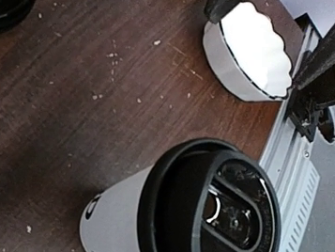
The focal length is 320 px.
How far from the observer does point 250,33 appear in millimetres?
404

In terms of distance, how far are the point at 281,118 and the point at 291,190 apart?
101 millimetres

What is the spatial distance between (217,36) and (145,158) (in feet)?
0.522

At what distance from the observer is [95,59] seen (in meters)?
0.276

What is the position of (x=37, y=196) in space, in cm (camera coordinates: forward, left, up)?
(21.0, 9.3, -5.0)

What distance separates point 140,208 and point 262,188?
0.224 ft

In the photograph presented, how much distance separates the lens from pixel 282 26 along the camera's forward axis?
54.0cm

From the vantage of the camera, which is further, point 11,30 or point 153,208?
point 11,30

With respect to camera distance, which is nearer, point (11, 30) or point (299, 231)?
point (11, 30)

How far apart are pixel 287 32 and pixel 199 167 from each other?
1.631 feet

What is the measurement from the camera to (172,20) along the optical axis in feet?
1.166

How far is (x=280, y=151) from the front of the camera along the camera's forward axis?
407 mm

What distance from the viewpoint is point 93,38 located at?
0.922 ft

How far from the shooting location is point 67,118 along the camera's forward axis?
0.242 m

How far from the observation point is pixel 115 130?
26.5 cm

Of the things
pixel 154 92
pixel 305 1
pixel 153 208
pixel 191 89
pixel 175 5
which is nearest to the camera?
pixel 153 208

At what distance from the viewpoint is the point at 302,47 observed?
566mm

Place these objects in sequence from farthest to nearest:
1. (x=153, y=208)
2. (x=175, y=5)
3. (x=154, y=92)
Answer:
(x=175, y=5), (x=154, y=92), (x=153, y=208)

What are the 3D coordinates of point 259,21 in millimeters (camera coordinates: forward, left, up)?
(401, -125, 141)

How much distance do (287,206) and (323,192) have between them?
0.380 ft

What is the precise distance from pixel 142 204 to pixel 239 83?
0.248 m

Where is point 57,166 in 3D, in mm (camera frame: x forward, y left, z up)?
(226, 82, -30)

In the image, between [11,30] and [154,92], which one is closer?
[11,30]
